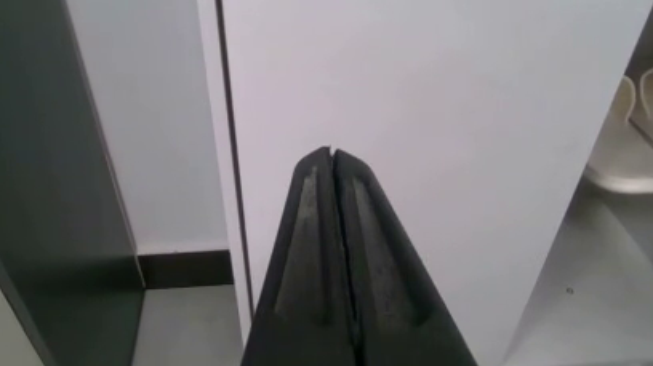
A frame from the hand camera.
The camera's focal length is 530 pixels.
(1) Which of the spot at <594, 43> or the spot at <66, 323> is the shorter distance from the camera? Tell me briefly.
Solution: The spot at <594, 43>, by the look of it.
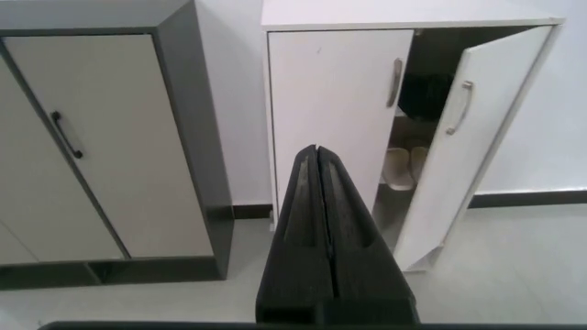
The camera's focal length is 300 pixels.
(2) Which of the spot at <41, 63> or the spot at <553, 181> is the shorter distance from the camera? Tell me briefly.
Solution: The spot at <41, 63>, by the look of it.
